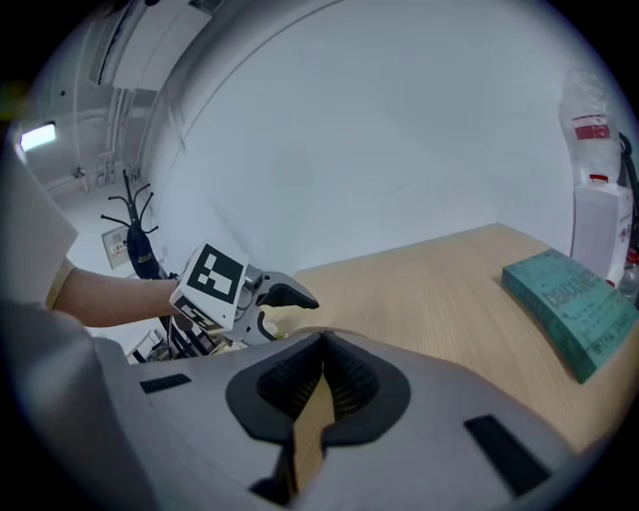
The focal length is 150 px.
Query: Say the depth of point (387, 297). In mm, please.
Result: From the viewpoint of this photo, point (387, 297) is 355 mm away.
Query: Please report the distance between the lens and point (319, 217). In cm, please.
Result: Point (319, 217) has a depth from the camera of 72.9 cm.
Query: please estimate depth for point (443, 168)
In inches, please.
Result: Point (443, 168) is at a depth of 17.7 in.
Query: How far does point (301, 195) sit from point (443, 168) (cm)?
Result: The vector from point (443, 168) to point (301, 195) has a length of 63.3 cm.
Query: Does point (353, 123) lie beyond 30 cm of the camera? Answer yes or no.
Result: yes
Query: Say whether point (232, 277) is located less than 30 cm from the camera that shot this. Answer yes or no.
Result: yes
